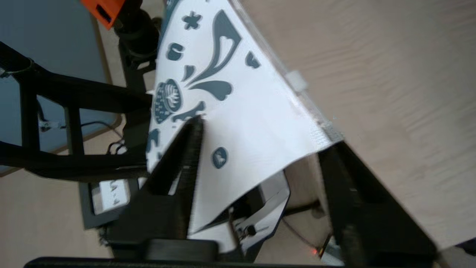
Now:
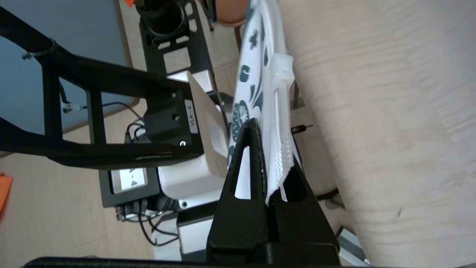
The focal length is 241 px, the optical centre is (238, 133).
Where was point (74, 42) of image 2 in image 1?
[53, 66]
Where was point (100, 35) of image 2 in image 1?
[79, 59]
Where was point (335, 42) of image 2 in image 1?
[302, 55]
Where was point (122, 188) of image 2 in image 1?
[104, 208]
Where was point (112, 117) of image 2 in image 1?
[94, 138]
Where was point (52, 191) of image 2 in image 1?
[29, 221]
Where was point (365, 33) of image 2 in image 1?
[328, 46]
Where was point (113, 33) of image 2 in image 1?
[93, 56]
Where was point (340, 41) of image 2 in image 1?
[306, 54]
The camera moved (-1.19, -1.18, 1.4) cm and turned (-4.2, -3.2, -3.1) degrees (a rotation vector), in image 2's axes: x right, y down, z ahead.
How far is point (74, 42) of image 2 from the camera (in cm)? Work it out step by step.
In image 1: (53, 66)
Lens distortion: small
With the camera's turn undone = (53, 66) rotated by (4.2, 3.2, 3.1) degrees = (74, 40)
Shift in y = 40 - 42 = -2 px, too small to triangulate
Estimated depth ≈ 90.5 cm
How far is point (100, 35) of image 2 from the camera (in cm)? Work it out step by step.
In image 1: (79, 59)
Lens distortion: small
With the camera's turn undone = (79, 59) rotated by (4.2, 3.2, 3.1) degrees = (98, 34)
Shift in x = 98 - 100 = -2 px, too small to triangulate
Estimated depth ≈ 106.2 cm
